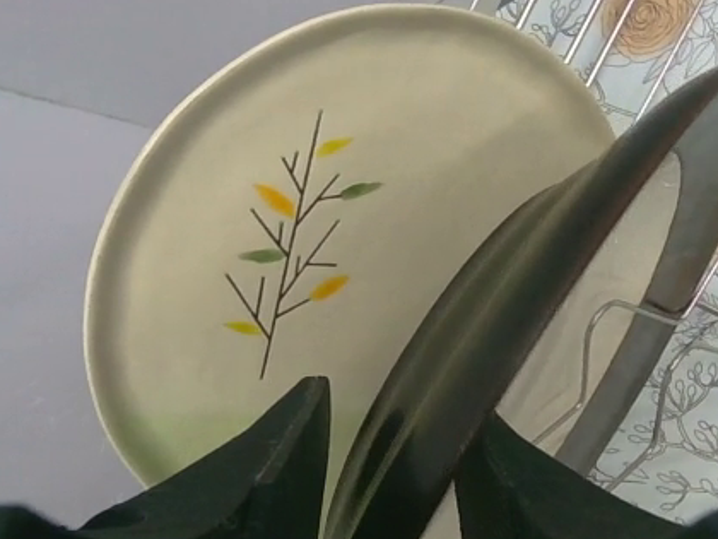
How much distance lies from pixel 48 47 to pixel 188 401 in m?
0.21

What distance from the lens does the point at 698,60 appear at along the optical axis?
0.29 m

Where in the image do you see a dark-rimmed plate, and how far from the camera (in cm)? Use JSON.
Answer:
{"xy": [542, 271], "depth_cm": 10.5}

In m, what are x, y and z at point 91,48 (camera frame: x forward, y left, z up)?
(0.349, 0.134, 0.110)

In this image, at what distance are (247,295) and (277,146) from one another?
4.9cm

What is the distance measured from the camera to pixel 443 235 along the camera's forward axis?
240 mm

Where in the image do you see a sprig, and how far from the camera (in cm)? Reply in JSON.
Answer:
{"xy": [286, 219], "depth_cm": 21.8}

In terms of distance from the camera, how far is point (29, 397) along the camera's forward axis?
0.998ft

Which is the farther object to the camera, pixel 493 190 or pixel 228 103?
pixel 493 190

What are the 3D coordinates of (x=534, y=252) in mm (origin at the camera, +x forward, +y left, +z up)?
(108, -29, 3)

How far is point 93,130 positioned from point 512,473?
372mm

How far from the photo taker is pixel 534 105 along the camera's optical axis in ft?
0.78

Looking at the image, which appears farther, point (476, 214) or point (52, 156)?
point (52, 156)

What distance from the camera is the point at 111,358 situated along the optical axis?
0.21m

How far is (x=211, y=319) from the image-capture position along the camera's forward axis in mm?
220

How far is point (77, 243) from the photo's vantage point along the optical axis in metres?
0.36

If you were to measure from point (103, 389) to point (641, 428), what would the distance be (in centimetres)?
22.7

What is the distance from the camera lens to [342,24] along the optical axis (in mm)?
202

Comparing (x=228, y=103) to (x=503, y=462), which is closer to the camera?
(x=503, y=462)
